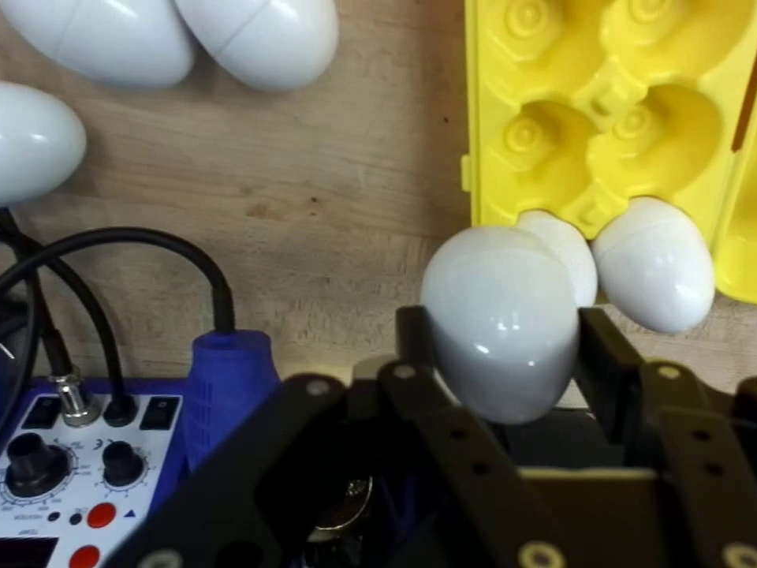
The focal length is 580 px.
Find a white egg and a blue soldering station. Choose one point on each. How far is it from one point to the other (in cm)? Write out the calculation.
White egg: pixel (501, 340), depth ~ 14.3 cm
Blue soldering station: pixel (48, 481), depth ~ 26.9 cm
Offset in the image plane ~ 20.3 cm
Depth offset = 26.9 - 14.3 = 12.6 cm
Total distance = sqrt(offset in the image plane**2 + depth offset**2) = sqrt(20.3**2 + 12.6**2) = 23.9 cm
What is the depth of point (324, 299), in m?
0.299
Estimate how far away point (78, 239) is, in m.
0.234
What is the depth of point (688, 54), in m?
0.207
